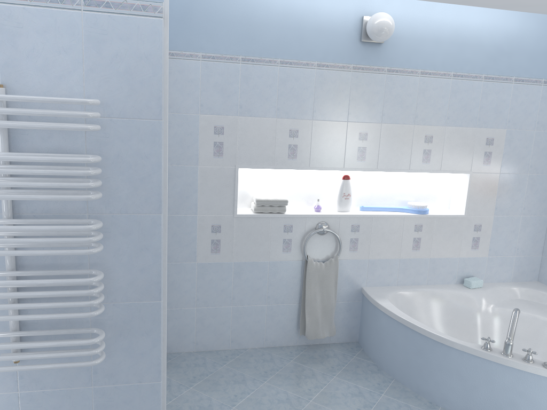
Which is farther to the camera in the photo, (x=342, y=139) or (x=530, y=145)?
(x=530, y=145)

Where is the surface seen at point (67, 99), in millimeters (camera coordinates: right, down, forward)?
(-624, -321, 1435)

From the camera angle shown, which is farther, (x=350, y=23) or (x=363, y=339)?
(x=363, y=339)

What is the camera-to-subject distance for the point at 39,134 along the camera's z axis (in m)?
1.56

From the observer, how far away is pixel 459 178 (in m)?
3.68

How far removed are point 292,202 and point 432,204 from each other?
1.15m

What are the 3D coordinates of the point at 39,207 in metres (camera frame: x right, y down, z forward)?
(-0.79, 0.01, 1.61)

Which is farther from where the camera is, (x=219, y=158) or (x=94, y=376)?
(x=219, y=158)

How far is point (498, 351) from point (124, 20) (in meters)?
2.53

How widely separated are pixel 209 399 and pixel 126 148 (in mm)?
1826

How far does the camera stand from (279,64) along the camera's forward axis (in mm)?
3096

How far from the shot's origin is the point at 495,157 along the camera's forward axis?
3582 mm

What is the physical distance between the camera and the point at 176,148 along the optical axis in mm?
3065

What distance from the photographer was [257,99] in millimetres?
3111

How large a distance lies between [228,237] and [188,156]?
61 cm

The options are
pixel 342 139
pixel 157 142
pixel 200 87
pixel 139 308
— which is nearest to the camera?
pixel 157 142

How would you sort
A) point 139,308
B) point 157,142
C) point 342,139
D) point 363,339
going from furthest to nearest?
point 363,339 > point 342,139 > point 139,308 > point 157,142

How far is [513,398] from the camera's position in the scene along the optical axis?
2620mm

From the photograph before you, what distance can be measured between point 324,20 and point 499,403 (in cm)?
254

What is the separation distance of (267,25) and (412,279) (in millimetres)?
2134

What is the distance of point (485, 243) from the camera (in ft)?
12.2

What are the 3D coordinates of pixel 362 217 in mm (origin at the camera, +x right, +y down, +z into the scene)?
(646, 87, 3439)

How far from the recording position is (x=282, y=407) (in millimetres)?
2804
